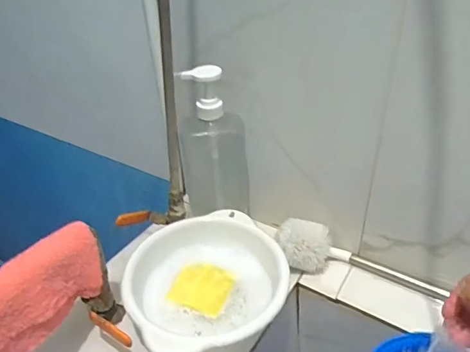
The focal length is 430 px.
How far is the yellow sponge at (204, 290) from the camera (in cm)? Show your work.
Edge pixels: (176, 276), (228, 299)
Actual size: about 7.6 cm
Size in the image = sqrt((228 - 176)^2 + (299 - 276)^2) = 57 px
Distance = focal length * actual size / size in the image = 430 * 7.6 / 57 = 57.3 cm
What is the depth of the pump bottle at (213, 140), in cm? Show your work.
Edge pixels: (205, 64), (216, 210)
Actual size: about 20.8 cm
Size in the image = sqrt((216 - 205)^2 + (210 - 64)^2) = 146 px
Distance = focal length * actual size / size in the image = 430 * 20.8 / 146 = 61.3 cm
